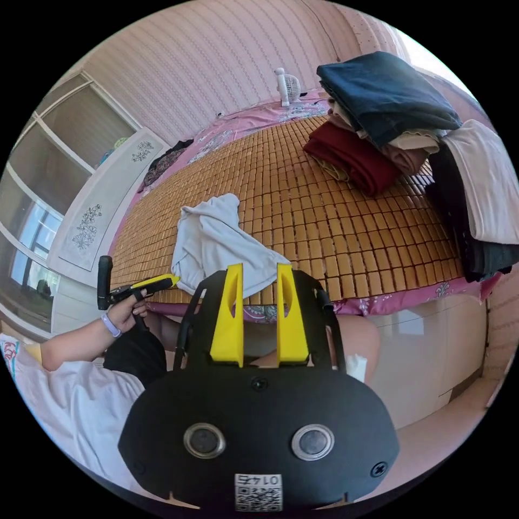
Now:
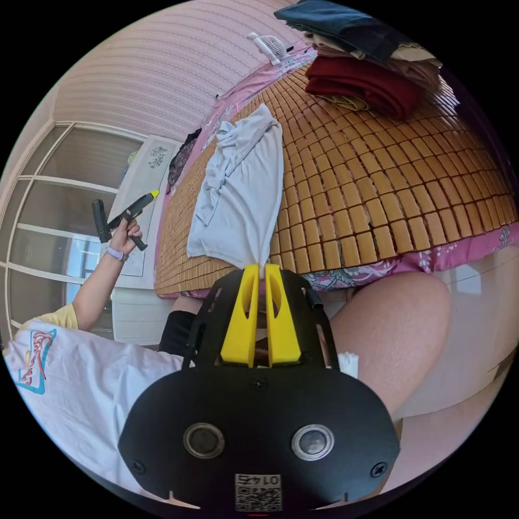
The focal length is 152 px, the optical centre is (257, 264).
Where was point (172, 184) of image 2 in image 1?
[147, 185]
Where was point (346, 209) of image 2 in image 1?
[309, 259]
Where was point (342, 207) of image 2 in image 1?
[306, 258]
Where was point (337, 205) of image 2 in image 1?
[302, 255]
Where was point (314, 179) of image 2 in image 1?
[288, 229]
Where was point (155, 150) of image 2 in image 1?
[143, 144]
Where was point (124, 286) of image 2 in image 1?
[69, 276]
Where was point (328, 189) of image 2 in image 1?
[298, 241]
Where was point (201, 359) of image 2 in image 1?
on the gripper
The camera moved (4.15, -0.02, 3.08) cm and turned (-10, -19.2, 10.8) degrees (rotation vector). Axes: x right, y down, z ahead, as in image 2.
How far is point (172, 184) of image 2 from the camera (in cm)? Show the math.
In image 1: (147, 185)
Lens distortion: too large to triangulate
Depth ≈ 109.3 cm
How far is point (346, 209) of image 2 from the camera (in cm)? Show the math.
In image 1: (309, 259)
Lens distortion: too large to triangulate
Depth ≈ 17.0 cm
